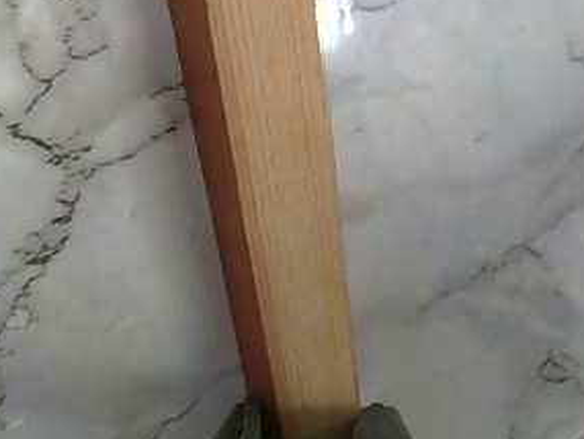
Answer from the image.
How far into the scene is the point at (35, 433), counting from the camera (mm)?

~134 mm

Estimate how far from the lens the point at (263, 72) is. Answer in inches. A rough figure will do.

~4 in

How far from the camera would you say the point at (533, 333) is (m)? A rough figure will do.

~0.17 m

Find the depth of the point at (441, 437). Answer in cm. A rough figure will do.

~18 cm

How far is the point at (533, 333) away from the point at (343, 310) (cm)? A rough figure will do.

~7 cm

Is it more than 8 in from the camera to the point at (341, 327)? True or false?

false

